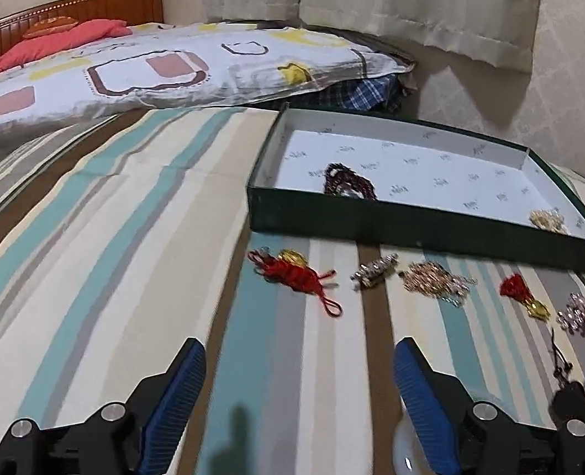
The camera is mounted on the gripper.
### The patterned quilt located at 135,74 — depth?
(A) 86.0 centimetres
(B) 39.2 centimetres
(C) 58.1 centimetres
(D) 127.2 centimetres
C

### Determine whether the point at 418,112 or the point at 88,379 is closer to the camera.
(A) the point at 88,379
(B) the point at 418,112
A

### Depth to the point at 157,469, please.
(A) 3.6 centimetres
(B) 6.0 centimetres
B

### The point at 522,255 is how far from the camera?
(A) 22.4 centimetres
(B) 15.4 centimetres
A

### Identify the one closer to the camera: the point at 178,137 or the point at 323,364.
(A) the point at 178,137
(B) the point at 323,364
B

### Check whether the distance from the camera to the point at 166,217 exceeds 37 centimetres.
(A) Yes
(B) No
B

